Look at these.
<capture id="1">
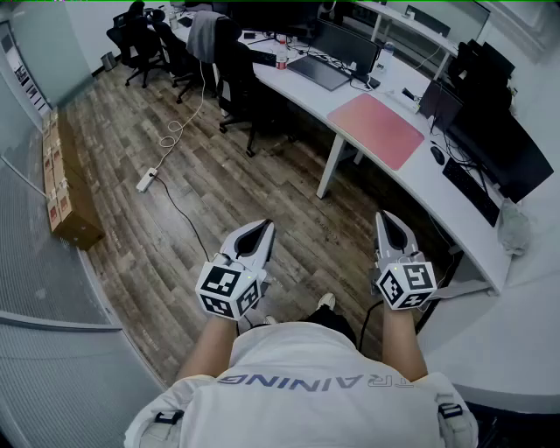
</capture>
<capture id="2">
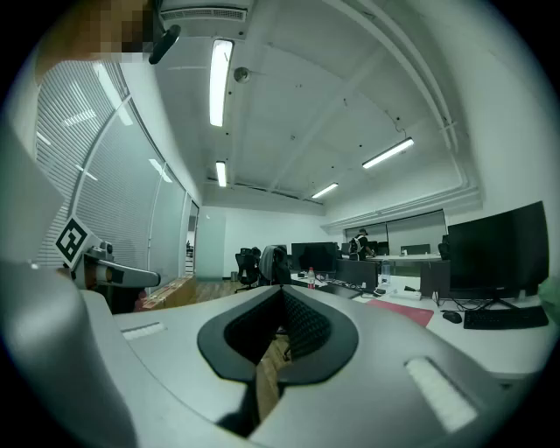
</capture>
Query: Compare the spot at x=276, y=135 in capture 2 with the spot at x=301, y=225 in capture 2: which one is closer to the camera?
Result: In the comparison between the spot at x=276, y=135 in capture 2 and the spot at x=301, y=225 in capture 2, the closer to the camera is the spot at x=276, y=135 in capture 2.
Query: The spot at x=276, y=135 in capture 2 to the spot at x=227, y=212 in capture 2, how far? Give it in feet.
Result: The 3D distance between the spot at x=276, y=135 in capture 2 and the spot at x=227, y=212 in capture 2 comes to 10ft.
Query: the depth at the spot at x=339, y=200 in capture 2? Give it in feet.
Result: The picture puts the spot at x=339, y=200 in capture 2 at a depth of 17ft.
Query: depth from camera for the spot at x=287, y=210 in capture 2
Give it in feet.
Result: Relative to the camera, the spot at x=287, y=210 in capture 2 sits at a depth of 17ft.
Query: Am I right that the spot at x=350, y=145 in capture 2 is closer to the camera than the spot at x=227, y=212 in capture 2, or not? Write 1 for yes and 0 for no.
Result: 1
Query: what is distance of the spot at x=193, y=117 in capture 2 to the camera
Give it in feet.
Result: Along the camera's viewing axis, the spot at x=193, y=117 in capture 2 is 7ft out.
